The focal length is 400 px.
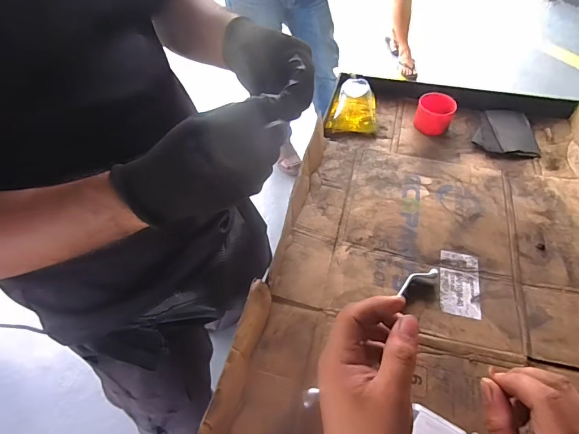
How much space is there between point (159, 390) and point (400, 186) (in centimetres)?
50.5

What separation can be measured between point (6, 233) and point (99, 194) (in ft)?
0.283

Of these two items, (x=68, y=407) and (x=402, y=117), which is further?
(x=68, y=407)

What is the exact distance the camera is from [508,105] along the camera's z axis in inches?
30.12

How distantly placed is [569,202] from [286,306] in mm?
458

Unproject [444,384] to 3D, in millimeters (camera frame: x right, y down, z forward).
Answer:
(176, 190, 448)

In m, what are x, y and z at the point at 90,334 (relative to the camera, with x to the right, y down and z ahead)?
(-0.264, 0.156, 0.526)

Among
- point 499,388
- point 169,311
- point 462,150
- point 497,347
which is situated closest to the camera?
point 499,388

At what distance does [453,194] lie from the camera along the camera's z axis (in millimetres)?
630

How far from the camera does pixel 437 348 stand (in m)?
0.467

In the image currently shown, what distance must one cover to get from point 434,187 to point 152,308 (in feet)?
1.530

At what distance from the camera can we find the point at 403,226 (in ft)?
1.919

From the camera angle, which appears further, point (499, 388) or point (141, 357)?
point (141, 357)

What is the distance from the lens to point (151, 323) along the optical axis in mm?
552

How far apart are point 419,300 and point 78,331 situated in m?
0.452

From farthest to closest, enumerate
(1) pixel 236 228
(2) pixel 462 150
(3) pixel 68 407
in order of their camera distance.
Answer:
(3) pixel 68 407 → (2) pixel 462 150 → (1) pixel 236 228

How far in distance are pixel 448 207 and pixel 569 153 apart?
0.276 m

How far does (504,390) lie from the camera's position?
29.4cm

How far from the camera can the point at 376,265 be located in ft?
1.797

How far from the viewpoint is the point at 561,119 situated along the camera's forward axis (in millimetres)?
737

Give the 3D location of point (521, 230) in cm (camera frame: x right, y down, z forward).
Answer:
(33.8, 1.9, 57.6)

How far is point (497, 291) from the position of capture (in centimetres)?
51.9

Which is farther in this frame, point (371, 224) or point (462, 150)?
point (462, 150)
